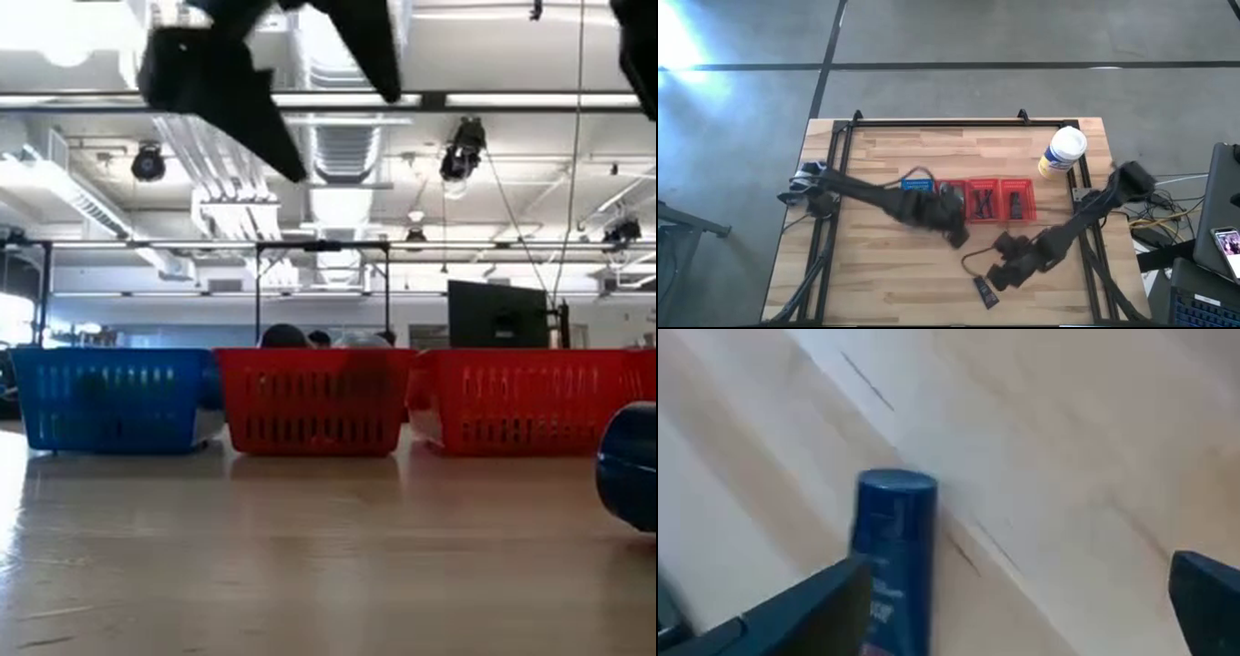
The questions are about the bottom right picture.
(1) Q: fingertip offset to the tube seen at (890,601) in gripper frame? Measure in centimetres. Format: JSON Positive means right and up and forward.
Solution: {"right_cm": -4.5, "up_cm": -4.0, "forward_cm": 5.4}
